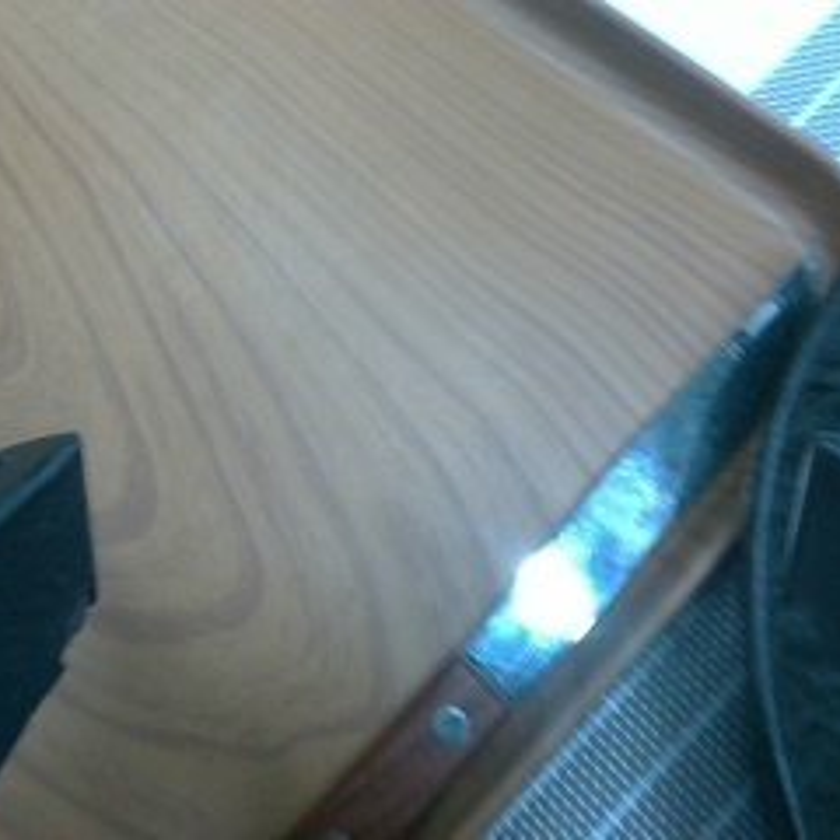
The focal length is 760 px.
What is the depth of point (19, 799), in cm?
13.3
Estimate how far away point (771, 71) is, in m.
0.171
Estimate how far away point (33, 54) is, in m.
0.179
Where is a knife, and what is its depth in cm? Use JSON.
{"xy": [575, 572], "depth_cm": 14.0}
